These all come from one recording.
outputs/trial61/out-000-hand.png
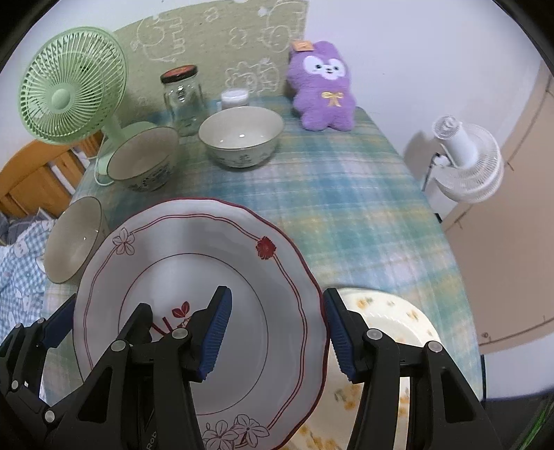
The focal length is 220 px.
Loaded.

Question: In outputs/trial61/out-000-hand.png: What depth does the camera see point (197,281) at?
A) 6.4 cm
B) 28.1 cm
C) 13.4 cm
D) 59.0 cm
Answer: C) 13.4 cm

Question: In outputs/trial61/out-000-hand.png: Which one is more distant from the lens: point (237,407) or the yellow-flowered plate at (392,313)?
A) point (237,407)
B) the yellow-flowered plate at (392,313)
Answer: B) the yellow-flowered plate at (392,313)

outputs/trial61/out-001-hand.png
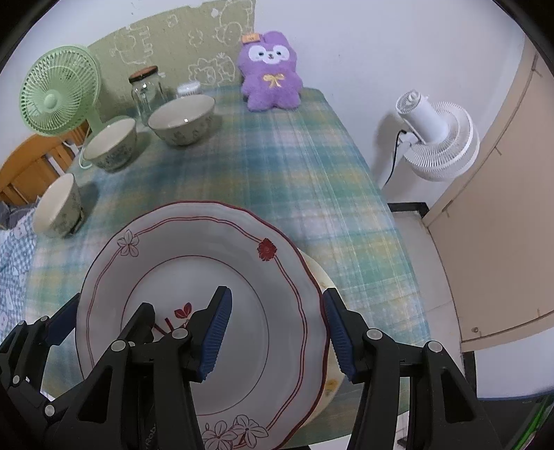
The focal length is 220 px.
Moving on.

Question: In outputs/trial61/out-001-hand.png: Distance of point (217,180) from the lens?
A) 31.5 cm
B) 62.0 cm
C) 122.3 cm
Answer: A) 31.5 cm

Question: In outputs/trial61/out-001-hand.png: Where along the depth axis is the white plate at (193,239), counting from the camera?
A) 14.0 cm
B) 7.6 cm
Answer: A) 14.0 cm

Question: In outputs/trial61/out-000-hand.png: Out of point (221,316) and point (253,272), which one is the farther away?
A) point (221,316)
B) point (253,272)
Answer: B) point (253,272)

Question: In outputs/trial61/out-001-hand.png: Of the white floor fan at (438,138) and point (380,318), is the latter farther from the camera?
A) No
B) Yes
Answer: A) No

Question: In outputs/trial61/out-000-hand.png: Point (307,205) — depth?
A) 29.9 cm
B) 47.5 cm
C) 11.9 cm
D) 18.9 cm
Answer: A) 29.9 cm

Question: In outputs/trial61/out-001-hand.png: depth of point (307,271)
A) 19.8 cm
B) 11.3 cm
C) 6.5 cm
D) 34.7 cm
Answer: B) 11.3 cm

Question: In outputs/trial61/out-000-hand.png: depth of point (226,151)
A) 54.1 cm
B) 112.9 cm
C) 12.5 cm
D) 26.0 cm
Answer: D) 26.0 cm

